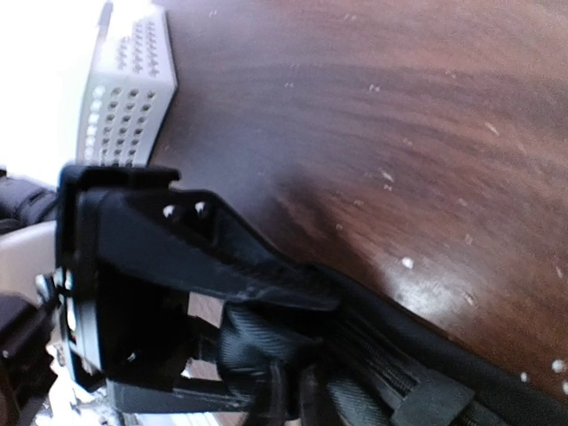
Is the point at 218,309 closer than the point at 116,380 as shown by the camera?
No

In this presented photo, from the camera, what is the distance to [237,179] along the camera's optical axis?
6.24 inches

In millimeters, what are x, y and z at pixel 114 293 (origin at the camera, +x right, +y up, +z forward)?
(-62, -29, 93)

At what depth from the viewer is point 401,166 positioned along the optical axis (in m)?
0.086

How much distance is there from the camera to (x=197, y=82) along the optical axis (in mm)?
206

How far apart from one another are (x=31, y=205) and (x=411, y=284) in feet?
0.562

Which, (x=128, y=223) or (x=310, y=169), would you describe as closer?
(x=128, y=223)

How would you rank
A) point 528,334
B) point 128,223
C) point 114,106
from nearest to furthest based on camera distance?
1. point 528,334
2. point 128,223
3. point 114,106

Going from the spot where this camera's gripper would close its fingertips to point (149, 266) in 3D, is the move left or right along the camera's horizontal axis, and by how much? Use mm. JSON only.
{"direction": "left", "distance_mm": 43}

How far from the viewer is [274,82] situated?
133mm

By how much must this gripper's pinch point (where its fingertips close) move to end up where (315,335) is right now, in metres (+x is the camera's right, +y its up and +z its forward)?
(0.008, 0.009, 0.013)

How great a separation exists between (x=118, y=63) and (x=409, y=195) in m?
0.246

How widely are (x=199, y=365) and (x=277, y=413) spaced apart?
17.7 centimetres

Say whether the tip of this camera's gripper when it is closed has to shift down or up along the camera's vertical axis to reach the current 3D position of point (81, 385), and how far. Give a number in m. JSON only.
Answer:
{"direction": "down", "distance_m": 0.022}

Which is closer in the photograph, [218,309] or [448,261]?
[448,261]

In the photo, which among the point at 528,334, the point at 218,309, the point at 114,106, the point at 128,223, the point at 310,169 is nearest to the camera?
the point at 528,334

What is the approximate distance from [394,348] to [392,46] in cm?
9.7

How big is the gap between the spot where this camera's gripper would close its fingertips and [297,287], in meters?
0.031

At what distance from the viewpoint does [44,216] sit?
0.109 m

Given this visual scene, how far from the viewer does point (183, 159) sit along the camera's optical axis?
0.730 ft

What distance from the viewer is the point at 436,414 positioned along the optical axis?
0.219 ft

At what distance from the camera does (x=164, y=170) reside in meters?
0.129

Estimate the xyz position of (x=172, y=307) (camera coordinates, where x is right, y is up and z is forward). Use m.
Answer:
(-0.056, -0.047, 0.134)

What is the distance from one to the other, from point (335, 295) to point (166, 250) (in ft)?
0.181

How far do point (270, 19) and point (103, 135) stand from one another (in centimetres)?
19.6

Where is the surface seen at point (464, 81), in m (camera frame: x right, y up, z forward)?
(0.049, 0.036, 0.068)

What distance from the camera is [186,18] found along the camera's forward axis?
238 mm
